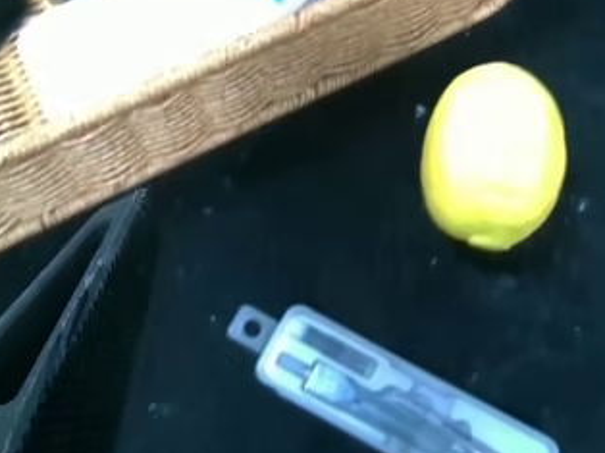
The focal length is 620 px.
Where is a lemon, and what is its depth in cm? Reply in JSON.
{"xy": [496, 141], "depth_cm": 24.8}
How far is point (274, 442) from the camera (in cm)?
26.1
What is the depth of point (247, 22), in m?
0.292
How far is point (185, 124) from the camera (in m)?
0.275
